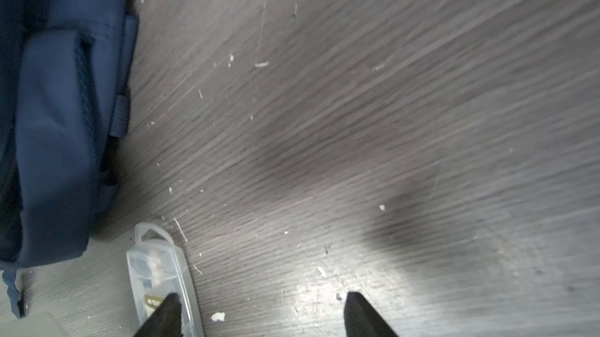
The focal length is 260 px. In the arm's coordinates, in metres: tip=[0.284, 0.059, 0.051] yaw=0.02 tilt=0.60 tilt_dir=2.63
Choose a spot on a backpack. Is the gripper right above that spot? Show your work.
Backpack: pixel (23, 28)
Spot straight below the gripper: (312, 254)
Gap right in the image ≈ -0.148 m
Gap up in the image ≈ 0.104 m
Image right, in the arm's axes = (cos(yaw), sin(yaw)) = (cos(0.02), sin(0.02)) = (1.000, 0.020)
Image up, in the arm's axes = (-sin(yaw), cos(yaw)) = (-0.020, 1.000)
Move = gap right × image right + gap up × image up = -0.148 × (1.000, 0.020) + 0.104 × (-0.020, 1.000) = (-0.150, 0.101) m
Target = tip + move = (0.284, 0.059) + (-0.150, 0.101) = (0.134, 0.160) m
Distance to move = √((-0.150)² + 0.101²) = 0.181 m
Lined up (within 0.02 m)? 0.181 ≥ 0.02, so no
